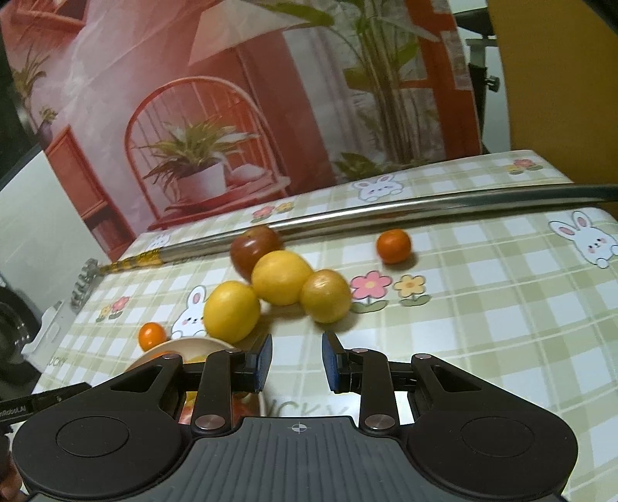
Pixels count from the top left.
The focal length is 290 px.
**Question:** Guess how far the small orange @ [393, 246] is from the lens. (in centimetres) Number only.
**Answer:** 27.4

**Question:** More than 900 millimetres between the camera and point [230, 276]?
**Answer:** No.

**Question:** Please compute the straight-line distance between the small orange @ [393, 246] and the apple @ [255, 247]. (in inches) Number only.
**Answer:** 5.7

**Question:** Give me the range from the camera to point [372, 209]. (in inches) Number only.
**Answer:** 13.1

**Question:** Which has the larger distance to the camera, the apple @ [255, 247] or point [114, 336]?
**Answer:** point [114, 336]

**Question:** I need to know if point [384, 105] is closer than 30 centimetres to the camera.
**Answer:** No.

